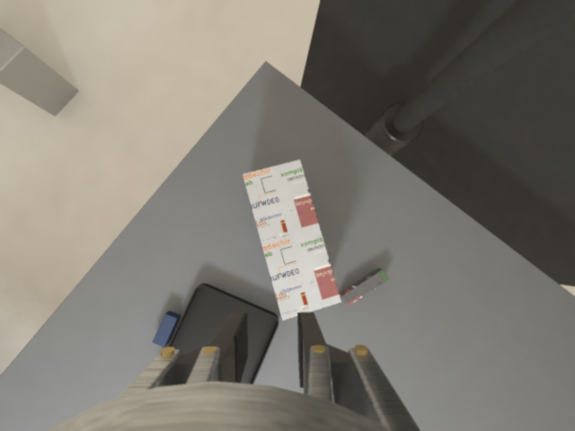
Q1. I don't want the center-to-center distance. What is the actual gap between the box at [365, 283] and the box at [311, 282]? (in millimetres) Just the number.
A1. 29

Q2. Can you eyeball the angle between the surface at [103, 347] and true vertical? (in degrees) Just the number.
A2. 90

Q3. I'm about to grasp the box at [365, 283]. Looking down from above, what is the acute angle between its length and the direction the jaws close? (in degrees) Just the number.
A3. 30

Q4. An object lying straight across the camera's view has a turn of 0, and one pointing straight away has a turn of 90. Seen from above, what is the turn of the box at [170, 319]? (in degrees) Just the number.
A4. 67

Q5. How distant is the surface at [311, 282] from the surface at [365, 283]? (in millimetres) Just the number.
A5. 159

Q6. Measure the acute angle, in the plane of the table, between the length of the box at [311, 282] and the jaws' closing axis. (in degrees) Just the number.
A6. 75

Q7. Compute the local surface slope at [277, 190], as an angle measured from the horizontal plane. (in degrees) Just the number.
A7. 0

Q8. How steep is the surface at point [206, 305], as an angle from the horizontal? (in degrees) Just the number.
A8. 0

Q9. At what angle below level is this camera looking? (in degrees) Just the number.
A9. 83

